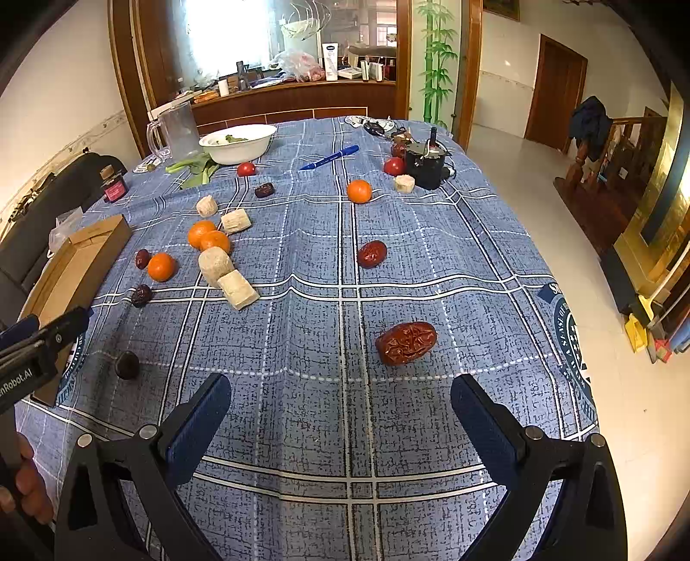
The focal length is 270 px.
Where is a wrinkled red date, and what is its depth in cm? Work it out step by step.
Position in the image: (403, 343)
Opposite edges: (399, 324), (414, 359)
Size in the image = √((414 - 399)² + (359 - 324)²) = 38 px
Actual size ≈ 2.6 cm
Depth = focal length × actual size / size in the image = 270 × 2.6 / 38 = 18.5 cm
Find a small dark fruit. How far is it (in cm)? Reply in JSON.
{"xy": [142, 294], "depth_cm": 22.4}
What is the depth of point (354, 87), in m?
0.732
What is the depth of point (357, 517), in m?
0.119
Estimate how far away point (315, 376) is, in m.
0.182
